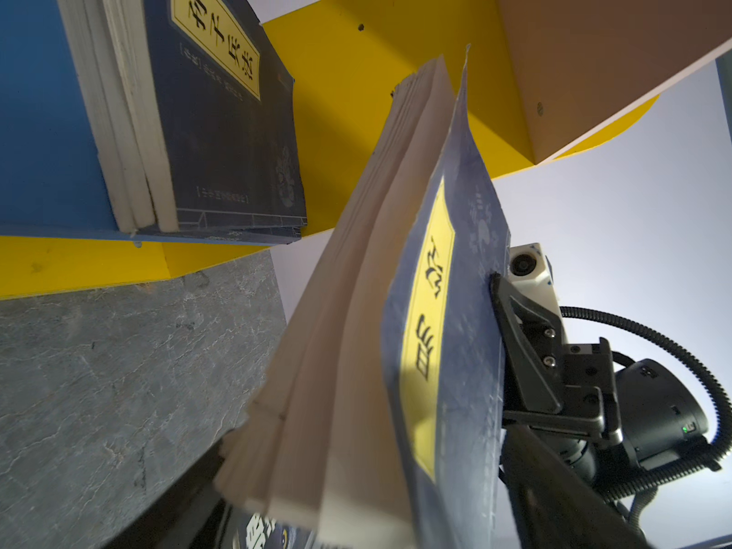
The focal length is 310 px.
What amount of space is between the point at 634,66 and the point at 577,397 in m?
0.169

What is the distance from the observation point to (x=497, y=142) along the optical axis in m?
0.275

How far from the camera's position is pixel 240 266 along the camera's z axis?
500 mm

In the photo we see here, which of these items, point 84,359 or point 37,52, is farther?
point 84,359

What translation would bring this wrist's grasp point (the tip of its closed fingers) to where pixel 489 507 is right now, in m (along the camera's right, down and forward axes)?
(0.047, 0.035, 0.025)

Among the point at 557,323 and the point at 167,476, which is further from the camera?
the point at 167,476

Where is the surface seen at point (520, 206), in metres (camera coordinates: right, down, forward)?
(0.320, -0.132, 0.633)

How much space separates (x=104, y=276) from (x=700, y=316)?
94.7cm

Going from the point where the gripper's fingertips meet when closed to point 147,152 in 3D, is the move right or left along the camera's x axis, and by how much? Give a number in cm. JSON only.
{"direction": "left", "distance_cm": 9.2}

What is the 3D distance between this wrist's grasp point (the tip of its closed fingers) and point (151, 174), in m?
0.132

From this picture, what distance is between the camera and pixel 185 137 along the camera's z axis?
141mm

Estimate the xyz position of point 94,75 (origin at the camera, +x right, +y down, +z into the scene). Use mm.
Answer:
(-115, -79, 131)

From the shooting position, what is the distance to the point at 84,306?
253 mm

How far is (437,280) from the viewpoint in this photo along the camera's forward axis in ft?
0.362

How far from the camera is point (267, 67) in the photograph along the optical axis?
234 millimetres

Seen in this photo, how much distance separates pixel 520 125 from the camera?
0.895 feet

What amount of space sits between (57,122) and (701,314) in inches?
36.54

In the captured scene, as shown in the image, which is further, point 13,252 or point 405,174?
point 13,252

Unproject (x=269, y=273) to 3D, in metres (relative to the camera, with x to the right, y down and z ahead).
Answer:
(-0.185, -0.002, 0.598)

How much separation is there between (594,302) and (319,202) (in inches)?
24.17

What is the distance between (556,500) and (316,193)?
11.00 inches

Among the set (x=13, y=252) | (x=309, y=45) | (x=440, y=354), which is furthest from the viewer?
(x=309, y=45)

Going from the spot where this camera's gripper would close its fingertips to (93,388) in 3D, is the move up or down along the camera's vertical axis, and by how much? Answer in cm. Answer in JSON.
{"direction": "down", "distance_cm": 3.3}

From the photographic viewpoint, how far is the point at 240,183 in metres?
0.187

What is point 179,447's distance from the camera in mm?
307

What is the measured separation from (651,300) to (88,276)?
873 mm

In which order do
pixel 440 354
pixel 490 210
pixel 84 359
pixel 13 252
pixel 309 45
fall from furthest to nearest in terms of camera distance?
pixel 309 45 → pixel 84 359 → pixel 13 252 → pixel 490 210 → pixel 440 354
